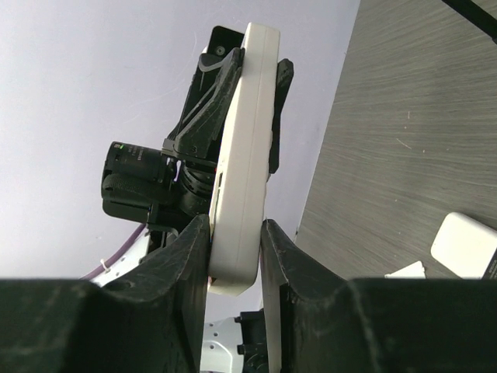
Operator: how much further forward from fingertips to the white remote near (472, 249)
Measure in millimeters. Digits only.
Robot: 73
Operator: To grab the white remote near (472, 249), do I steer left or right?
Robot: right
